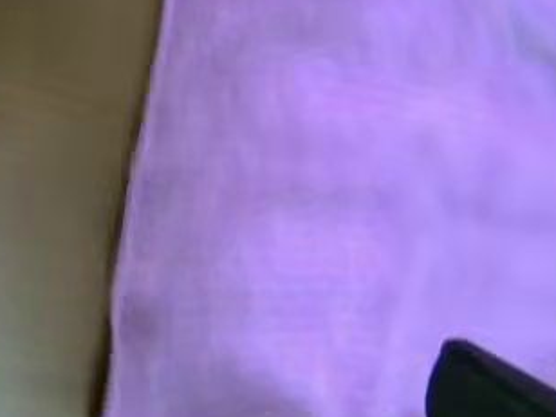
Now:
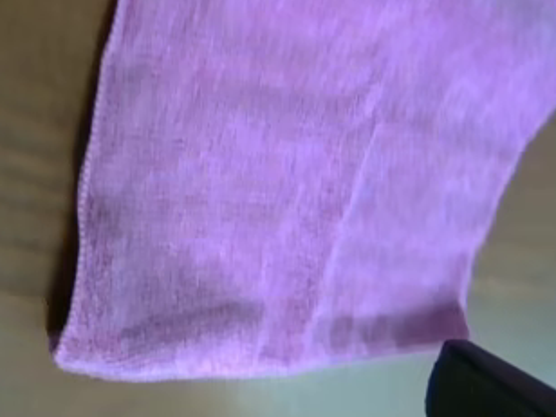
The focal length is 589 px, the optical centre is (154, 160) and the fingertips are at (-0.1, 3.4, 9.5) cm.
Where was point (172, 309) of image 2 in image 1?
[218, 404]
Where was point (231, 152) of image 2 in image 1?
[273, 250]
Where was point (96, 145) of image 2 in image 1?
[129, 247]
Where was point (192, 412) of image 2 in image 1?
out of view
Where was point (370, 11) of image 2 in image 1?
[413, 104]
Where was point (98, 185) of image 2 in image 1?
[132, 285]
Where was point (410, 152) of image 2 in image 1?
[474, 241]
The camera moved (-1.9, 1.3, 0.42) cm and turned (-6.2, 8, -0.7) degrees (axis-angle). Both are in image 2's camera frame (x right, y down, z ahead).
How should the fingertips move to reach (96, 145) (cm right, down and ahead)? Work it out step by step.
In image 1: (129, 247)
Lens distortion: small
Corrected for the turn = (129, 247) rotated by (6.2, -8, 0.7) degrees = (45, 183)
Shift in x = 45 - 96 = -51 px
Pixels from centre = 45 - 154 = -109 px
Depth = (focal length × move right - pixels from centre × move ahead) / shift = (589 × (-1.9) - (-109) × 0.42) / (-51) = (-1119.1 - (-45.78)) / (-51) = -1073.32 / (-51) = 21.0 cm
Right of the camera = (x - centre x) × depth / focal length = (96 - 154) × 21.0 / 589 = -2.1 cm
Down from the camera = (y - centre y) × depth / focal length = (145 - 160) × 21.0 / 589 = -0.5 cm
From the fingertips = (right, down, depth) - fingertips = (-2.1, -0.5, 21.0) - (-0.1, 3.4, 9.5) = (-2.0, -3.9, 11.5) cm
Would closing now pinch that exact spot? no
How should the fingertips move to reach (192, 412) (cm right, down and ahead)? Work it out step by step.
In image 1: out of view, so can't triangulate
Depth ≈ 29.1 cm
Right of the camera = (x - centre x) × depth / focal length = (192 - 154) × 29.1 / 589 = 1.9 cm
Down from the camera = (y - centre y) × depth / focal length = (412 - 160) × 29.1 / 589 = 12.5 cm
From the fingertips = (right, down, depth) - fingertips = (1.9, 12.5, 29.1) - (-0.1, 3.4, 9.5) = (2.0, 9.1, 19.6) cm
Would closing now pinch that exact spot? no
